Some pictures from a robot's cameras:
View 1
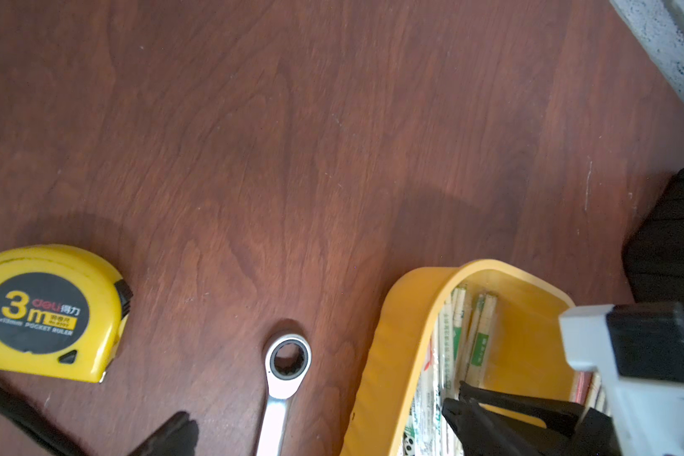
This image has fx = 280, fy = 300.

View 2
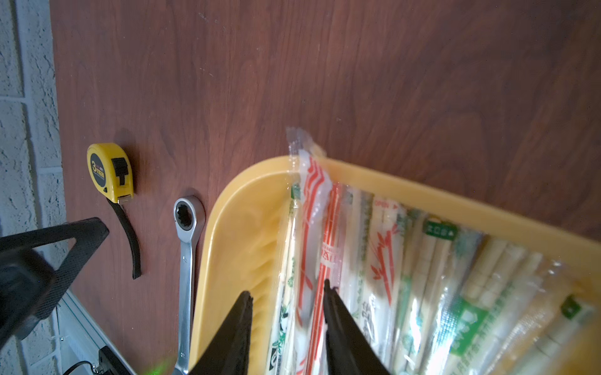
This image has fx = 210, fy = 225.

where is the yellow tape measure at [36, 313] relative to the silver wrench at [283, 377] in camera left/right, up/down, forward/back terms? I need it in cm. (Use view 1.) left 9.6, up 5.1 and back 6.2
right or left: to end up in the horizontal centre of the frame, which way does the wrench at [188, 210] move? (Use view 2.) right
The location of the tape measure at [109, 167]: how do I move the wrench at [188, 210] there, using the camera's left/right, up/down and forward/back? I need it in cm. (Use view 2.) left 8.5, up 3.8 and forward 1.2
